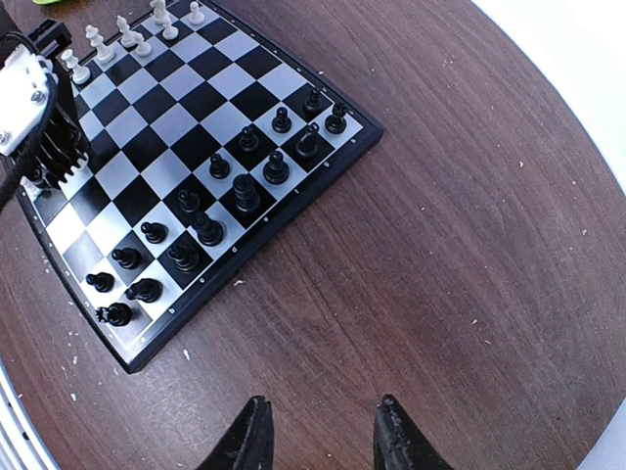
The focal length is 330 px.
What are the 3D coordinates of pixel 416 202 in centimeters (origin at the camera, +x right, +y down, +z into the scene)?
(8.3, -2.6, 27.3)

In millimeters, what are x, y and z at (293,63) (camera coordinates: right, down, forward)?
(-22, -154, 275)

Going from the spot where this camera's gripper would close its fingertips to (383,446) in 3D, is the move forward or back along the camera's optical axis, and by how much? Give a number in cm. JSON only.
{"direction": "back", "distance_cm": 1.7}

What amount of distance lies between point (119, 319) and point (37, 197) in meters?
0.143

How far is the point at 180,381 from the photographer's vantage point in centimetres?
21.9

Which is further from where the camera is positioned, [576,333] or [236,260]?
[576,333]

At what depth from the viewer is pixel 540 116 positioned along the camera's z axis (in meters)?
0.321

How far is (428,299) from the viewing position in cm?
25.5

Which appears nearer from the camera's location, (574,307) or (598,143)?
(574,307)

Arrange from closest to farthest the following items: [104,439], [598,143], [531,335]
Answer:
1. [104,439]
2. [531,335]
3. [598,143]

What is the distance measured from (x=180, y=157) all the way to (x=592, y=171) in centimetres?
46.1

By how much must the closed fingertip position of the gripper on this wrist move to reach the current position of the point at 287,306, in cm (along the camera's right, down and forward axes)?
(-2.5, 0.0, 15.0)

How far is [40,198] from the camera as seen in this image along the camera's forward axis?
220 millimetres

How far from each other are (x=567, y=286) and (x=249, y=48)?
394 millimetres

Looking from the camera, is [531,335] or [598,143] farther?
[598,143]

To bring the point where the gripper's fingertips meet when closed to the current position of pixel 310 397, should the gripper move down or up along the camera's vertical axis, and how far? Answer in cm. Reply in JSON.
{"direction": "down", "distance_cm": 6.8}

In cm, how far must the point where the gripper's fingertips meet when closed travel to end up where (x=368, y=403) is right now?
16.3

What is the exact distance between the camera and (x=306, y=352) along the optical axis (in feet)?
0.773

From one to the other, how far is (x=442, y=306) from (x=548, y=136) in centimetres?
25.0

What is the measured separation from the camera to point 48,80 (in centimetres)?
10.8

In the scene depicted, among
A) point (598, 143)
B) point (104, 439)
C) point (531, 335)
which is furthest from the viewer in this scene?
point (598, 143)

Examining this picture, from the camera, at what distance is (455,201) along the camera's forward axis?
0.278m

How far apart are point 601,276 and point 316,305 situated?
0.329m

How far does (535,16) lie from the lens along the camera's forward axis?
31.3cm

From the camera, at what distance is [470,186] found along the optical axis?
0.932 feet

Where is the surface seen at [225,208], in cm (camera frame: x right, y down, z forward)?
(-6.7, -1.8, 23.6)

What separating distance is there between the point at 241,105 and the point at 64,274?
7.94 inches
